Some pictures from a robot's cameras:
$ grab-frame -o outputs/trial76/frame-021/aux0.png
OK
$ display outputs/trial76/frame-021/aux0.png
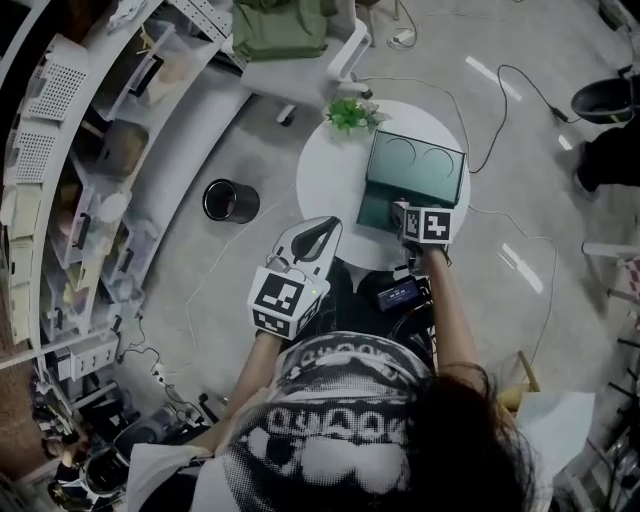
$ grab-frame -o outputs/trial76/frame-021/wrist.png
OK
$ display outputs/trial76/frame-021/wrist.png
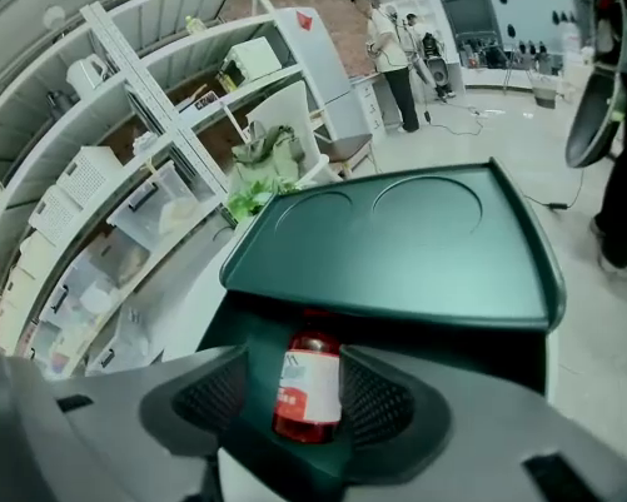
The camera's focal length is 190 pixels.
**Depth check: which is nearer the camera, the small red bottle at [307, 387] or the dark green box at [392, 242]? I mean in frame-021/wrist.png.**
The small red bottle

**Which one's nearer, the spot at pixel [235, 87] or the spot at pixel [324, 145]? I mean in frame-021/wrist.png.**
The spot at pixel [235, 87]

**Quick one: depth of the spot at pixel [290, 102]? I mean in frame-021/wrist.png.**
67.0cm

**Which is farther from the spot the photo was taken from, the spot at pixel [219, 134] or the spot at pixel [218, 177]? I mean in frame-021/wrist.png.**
The spot at pixel [219, 134]

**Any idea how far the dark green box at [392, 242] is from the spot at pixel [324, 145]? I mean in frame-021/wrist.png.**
143.1cm

